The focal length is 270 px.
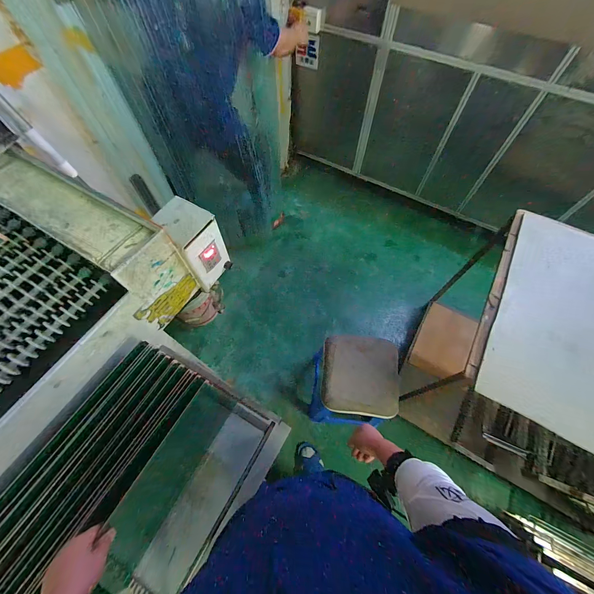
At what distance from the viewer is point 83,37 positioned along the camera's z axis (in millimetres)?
762

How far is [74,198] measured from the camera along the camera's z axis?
2.124 ft

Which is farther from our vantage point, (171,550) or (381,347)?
(381,347)

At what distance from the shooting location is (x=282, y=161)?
2.257 meters

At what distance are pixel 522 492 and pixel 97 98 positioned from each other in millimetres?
2375

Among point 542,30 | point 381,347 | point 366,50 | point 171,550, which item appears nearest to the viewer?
point 171,550

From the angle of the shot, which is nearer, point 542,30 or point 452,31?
point 542,30

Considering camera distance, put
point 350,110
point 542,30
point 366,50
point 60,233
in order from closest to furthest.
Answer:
point 60,233, point 542,30, point 366,50, point 350,110

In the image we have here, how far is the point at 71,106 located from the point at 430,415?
6.130ft

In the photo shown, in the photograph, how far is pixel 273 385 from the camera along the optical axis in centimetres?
149.2

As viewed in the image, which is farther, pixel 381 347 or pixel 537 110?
pixel 537 110

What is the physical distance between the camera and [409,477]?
45.9 cm

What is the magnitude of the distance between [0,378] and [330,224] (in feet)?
5.855

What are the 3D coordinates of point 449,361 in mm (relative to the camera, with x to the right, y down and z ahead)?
(846, 361, 1501)

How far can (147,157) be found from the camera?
1.092 m

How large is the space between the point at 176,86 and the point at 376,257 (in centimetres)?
138.1

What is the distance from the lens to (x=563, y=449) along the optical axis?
118.3 centimetres

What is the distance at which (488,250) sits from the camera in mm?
1347

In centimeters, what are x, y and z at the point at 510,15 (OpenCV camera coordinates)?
(103.7, -136.4, 130.9)

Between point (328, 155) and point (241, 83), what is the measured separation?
1.067m

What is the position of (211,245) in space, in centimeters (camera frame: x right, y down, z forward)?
(-23.0, -13.9, 72.5)

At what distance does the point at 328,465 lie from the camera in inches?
50.05

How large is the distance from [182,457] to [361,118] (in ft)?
6.881
